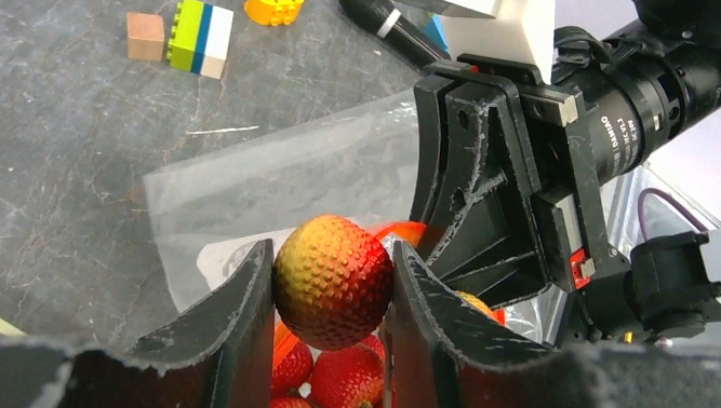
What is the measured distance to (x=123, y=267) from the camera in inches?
13.94

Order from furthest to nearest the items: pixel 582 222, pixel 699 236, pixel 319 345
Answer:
1. pixel 699 236
2. pixel 582 222
3. pixel 319 345

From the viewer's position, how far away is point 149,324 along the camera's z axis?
0.346m

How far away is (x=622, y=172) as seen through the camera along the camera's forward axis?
0.204 metres

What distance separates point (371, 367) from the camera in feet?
0.627

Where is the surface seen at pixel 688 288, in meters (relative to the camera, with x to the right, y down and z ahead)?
(0.290, 0.075, 0.422)

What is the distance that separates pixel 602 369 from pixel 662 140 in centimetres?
20.7

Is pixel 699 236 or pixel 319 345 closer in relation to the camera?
pixel 319 345

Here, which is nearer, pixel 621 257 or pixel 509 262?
pixel 509 262

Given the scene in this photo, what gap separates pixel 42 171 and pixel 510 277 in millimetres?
352

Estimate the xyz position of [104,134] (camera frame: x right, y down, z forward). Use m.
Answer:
(-0.218, -0.059, 0.387)

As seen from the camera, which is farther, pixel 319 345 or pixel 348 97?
pixel 348 97

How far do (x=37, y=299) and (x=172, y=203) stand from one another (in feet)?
0.390

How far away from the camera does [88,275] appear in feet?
1.119

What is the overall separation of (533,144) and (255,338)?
0.448 ft

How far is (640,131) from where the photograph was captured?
0.194m

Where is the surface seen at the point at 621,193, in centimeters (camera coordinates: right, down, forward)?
(36.4, -1.5, 66.2)

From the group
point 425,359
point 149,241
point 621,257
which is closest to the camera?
point 425,359

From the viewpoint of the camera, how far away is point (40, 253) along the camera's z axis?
333mm

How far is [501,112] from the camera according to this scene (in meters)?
0.168

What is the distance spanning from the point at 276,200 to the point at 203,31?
0.175 m

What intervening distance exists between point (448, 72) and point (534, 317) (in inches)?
15.38

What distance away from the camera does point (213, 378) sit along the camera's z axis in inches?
2.39
